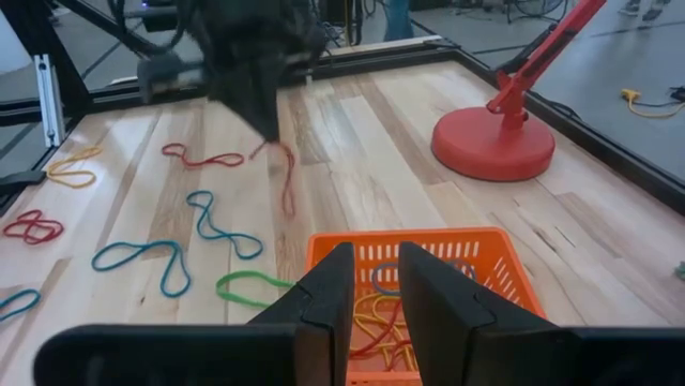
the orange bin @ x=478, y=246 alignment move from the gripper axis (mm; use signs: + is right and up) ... (96, -79)
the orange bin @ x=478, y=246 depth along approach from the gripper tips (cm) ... 15.0
